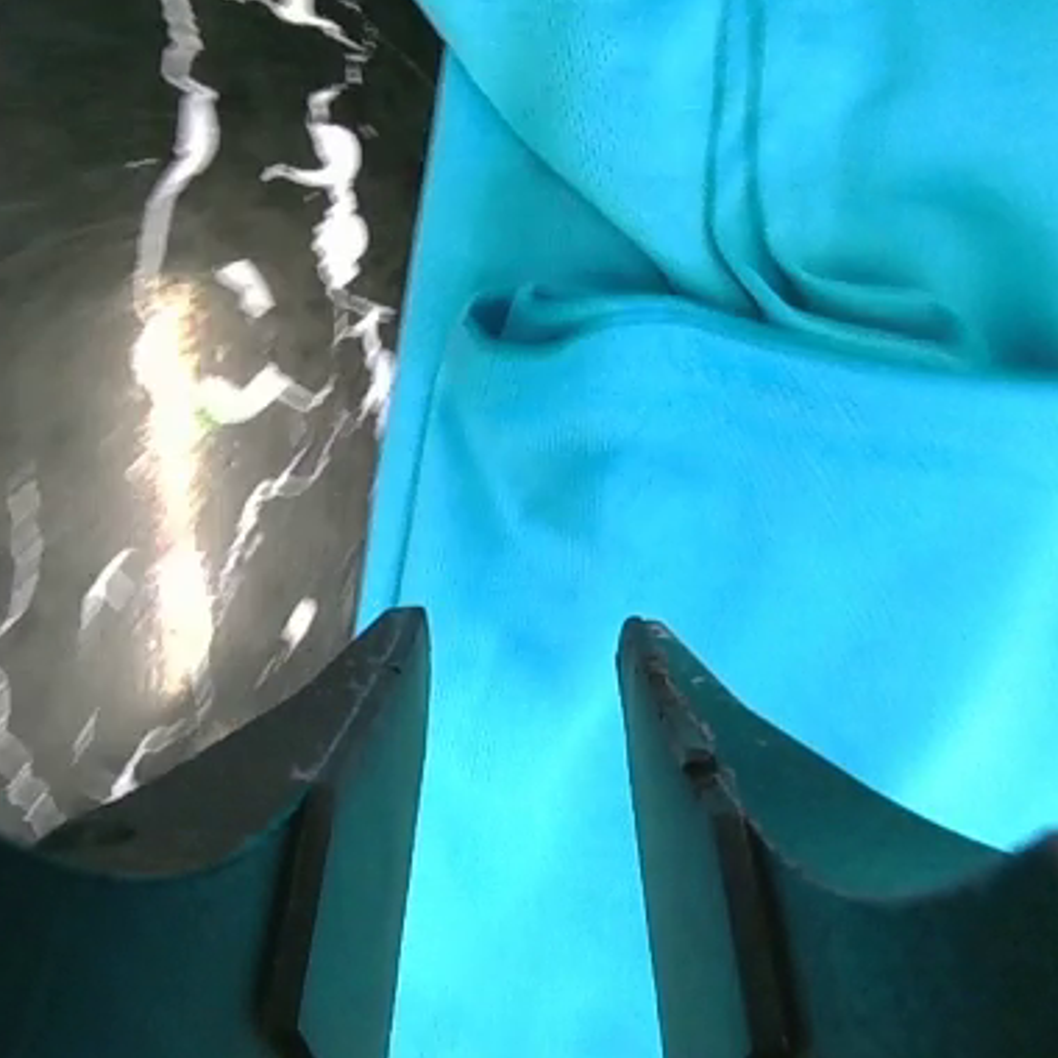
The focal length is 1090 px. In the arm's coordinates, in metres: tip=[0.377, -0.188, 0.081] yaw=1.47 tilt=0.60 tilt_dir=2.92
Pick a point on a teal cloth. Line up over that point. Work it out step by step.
Teal cloth: at (914, 316)
Spot straight below the gripper: (502, 529)
Error right in the picture ≈ 0.075 m
Error up in the picture ≈ 0.040 m
Picture right, in the arm's axes = (cos(yaw), sin(yaw)) = (cos(1.47), sin(1.47)) = (0.101, 0.995)
Picture up, in the arm's axes = (-sin(yaw), cos(yaw)) = (-0.995, 0.101)
Move = error right × picture right + error up × picture up = 0.075 × (0.101, 0.995) + 0.040 × (-0.995, 0.101) = (-0.032, 0.079) m
Goal = tip + move = (0.377, -0.188) + (-0.032, 0.079) = (0.345, -0.109) m
Length of the move = √((-0.032)² + 0.079²) = 0.085 m
Lined up before the move (within 0.02 m)? 0.085 ≥ 0.02, so no
